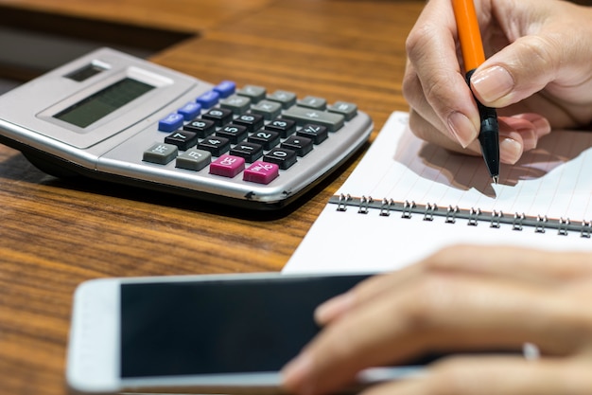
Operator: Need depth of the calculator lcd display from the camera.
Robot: About 49.1 cm
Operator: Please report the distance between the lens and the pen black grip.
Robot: About 45.1 cm
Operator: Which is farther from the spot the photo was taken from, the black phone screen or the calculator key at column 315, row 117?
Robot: The calculator key
